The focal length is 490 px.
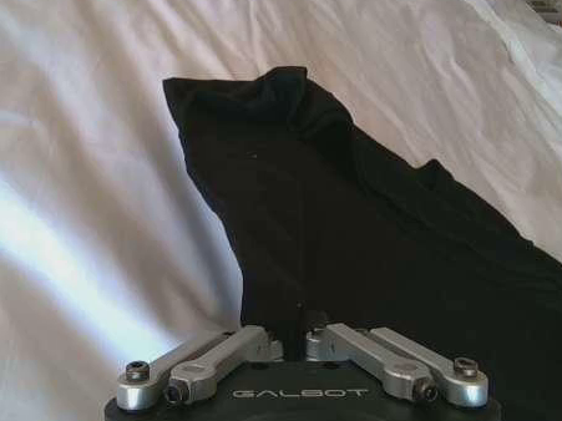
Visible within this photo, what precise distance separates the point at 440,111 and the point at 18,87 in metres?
0.597

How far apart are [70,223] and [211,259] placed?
3.38 inches

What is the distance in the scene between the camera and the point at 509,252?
0.452 m

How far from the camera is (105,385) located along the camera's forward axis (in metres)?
0.218

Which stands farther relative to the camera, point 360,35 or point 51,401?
point 360,35

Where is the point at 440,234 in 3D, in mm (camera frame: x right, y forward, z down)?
(134, 420, 20)

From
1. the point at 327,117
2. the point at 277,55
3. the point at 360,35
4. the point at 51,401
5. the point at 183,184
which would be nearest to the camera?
the point at 51,401

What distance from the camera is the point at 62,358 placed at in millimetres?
216

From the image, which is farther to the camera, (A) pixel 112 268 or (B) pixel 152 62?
(B) pixel 152 62

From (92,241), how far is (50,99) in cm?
10.8

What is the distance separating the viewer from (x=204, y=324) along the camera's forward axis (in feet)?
0.877

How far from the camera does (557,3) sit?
7.504ft

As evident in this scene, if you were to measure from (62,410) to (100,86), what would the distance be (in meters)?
0.222

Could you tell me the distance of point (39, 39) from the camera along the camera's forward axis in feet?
1.085

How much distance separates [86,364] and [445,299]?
26.2cm

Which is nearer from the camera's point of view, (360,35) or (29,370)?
(29,370)

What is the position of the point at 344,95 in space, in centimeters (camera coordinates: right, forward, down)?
(7.3, 56.9, -13.3)

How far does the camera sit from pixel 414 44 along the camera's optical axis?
2.773 feet

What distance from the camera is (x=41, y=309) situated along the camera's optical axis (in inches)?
8.80

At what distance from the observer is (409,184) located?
414 mm

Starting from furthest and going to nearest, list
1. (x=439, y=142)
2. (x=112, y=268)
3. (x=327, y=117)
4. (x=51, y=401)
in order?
(x=439, y=142)
(x=327, y=117)
(x=112, y=268)
(x=51, y=401)

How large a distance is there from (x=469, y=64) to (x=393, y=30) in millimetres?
207

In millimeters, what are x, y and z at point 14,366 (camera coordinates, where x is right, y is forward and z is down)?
(-112, 202, 66)
